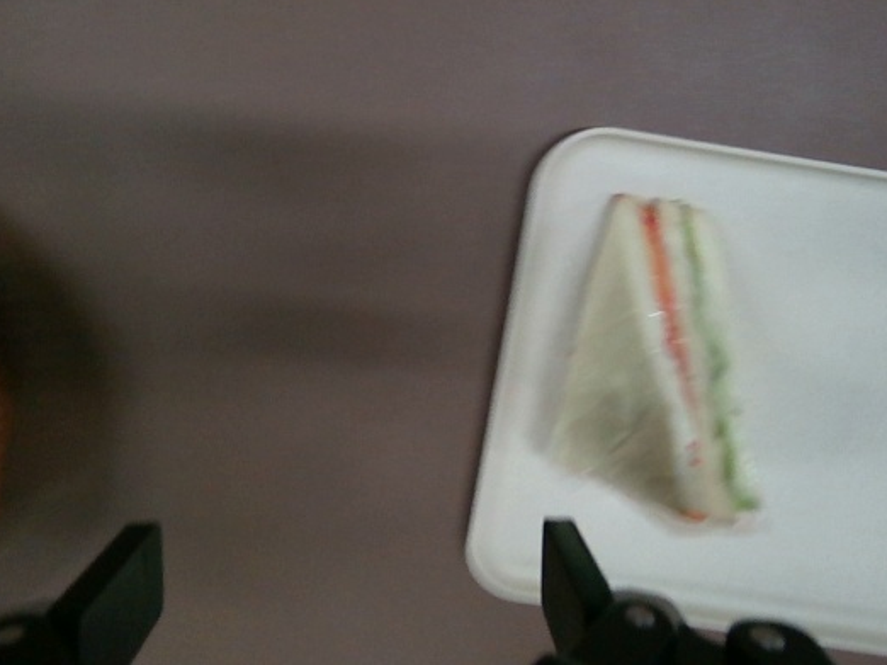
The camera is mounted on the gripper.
Q1. Longest visible extent of the sandwich?
(A) 28.4 centimeters
(B) 14.7 centimeters
A1. B

Q2. From where the camera stands, is the sandwich or the tray closer?
(A) the sandwich
(B) the tray
A2. A

